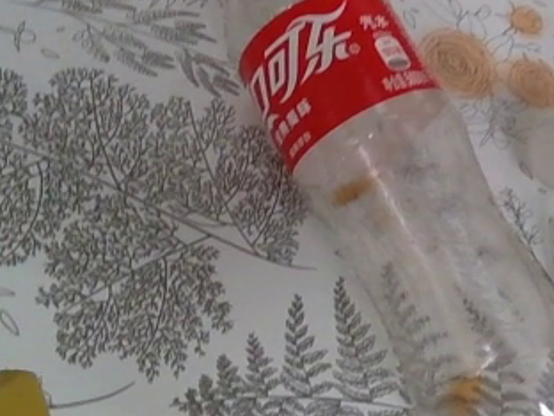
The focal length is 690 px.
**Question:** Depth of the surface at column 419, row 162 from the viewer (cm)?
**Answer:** That's 22.0 cm.

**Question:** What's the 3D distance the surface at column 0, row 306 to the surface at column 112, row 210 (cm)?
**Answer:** Just about 4.5 cm.

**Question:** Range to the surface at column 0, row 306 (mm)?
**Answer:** It's roughly 229 mm from the lens.

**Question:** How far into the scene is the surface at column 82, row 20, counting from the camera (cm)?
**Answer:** I'd say 27.7 cm.

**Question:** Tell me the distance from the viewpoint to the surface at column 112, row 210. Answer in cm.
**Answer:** Around 24.9 cm.

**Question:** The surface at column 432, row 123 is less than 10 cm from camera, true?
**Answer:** No

